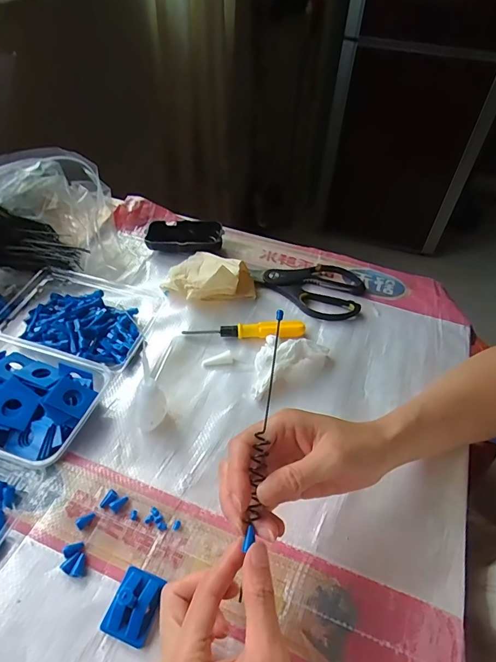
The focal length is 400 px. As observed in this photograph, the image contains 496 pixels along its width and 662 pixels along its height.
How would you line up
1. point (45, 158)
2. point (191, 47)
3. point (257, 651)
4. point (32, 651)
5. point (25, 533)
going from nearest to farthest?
point (257, 651), point (32, 651), point (25, 533), point (45, 158), point (191, 47)

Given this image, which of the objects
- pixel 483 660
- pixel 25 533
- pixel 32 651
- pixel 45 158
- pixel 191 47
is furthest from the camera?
pixel 191 47

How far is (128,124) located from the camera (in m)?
1.384

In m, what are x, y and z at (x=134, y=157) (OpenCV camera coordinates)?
(-0.418, -0.638, 1.476)

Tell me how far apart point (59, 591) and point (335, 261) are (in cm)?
49.9

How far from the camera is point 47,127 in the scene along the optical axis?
1303 millimetres

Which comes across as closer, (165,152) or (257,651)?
(257,651)

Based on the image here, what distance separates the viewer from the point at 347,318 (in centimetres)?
51.6

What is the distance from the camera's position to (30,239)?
0.534 m

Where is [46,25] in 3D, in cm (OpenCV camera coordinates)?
(-57.1, -86.2, 113.4)

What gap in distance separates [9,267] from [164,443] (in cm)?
31.2

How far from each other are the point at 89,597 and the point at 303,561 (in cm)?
16.9

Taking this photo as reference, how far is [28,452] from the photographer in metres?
0.374

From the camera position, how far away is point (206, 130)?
4.876 ft

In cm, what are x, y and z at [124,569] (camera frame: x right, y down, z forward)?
(-9.8, 19.1, 32.2)

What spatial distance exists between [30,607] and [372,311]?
458 mm

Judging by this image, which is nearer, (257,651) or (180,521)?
(257,651)

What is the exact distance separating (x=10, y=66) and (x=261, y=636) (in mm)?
1509

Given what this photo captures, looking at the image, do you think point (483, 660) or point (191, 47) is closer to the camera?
point (483, 660)

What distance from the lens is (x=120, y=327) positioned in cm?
47.6

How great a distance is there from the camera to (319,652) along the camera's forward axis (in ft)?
0.951

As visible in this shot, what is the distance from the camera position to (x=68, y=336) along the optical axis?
18.04 inches

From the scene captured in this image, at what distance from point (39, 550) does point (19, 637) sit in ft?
0.187
